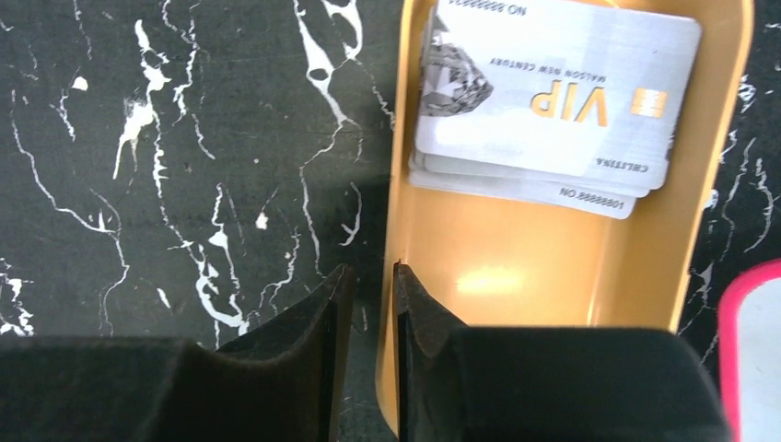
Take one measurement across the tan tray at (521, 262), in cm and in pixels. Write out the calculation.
True span: about 10.6 cm
Edge pixels: (389, 202), (698, 224)
Apparent span = sqrt((698 - 389)^2 + (224 - 202)^2) = 310 px
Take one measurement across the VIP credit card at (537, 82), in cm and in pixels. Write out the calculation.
True span: about 8.7 cm
Edge pixels: (422, 64), (681, 105)
Apparent span = sqrt((681 - 422)^2 + (105 - 64)^2) = 262 px
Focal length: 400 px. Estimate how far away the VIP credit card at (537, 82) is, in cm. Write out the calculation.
Distance from the camera = focal length * true span / apparent span = 400 * 8.7 / 262 = 13.3 cm
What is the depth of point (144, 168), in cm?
16.7
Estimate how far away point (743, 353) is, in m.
0.156
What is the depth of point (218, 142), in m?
0.165
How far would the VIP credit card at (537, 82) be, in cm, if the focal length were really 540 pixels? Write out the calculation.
Distance from the camera = focal length * true span / apparent span = 540 * 8.7 / 262 = 17.9 cm
